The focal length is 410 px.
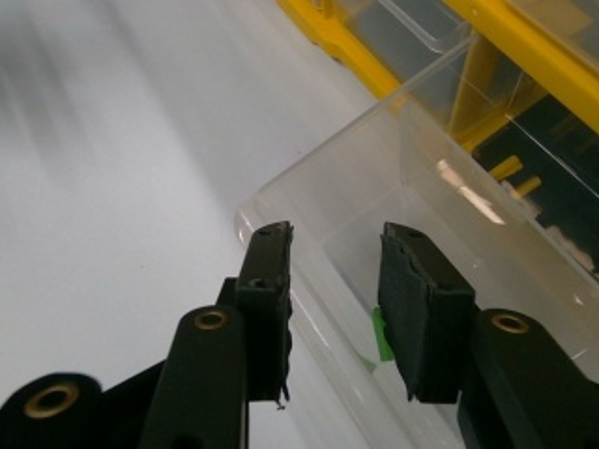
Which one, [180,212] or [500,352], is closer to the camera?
[500,352]

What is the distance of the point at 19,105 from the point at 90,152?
97 millimetres

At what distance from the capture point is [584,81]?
119 mm

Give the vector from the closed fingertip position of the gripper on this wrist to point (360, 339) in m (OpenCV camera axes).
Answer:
(0.025, 0.055, 0.106)

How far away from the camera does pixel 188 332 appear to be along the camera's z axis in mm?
67

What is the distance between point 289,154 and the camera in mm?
266

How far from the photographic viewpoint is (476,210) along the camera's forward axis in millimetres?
215

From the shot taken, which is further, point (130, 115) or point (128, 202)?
point (130, 115)

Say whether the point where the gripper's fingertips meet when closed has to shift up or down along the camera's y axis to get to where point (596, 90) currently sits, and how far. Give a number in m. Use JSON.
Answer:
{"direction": "up", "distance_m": 0.045}

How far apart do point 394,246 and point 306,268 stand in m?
0.144

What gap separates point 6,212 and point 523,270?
347mm

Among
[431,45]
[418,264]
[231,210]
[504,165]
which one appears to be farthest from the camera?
[231,210]

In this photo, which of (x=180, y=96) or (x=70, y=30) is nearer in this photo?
(x=180, y=96)

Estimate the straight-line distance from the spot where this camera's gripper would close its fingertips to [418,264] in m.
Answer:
0.034

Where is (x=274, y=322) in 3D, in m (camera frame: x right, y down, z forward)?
(-0.005, 0.018, 0.075)

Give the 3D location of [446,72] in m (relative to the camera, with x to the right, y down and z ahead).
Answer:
(0.057, -0.059, 0.158)

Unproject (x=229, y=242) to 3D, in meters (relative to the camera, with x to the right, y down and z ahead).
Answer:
(-0.044, 0.011, 0.254)

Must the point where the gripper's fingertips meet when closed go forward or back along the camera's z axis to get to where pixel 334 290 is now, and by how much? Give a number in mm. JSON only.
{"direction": "forward", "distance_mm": 118}

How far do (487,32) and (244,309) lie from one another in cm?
13.0

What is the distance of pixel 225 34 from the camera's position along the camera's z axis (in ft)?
1.039

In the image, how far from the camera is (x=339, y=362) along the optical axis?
21.7 cm

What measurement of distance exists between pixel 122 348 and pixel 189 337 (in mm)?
208

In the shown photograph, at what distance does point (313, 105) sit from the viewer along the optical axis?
27.6 cm

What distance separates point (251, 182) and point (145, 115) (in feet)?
0.358

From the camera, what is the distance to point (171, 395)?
0.053 meters

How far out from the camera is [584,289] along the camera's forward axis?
7.12 inches

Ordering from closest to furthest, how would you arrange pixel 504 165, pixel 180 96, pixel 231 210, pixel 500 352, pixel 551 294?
pixel 500 352, pixel 551 294, pixel 504 165, pixel 231 210, pixel 180 96
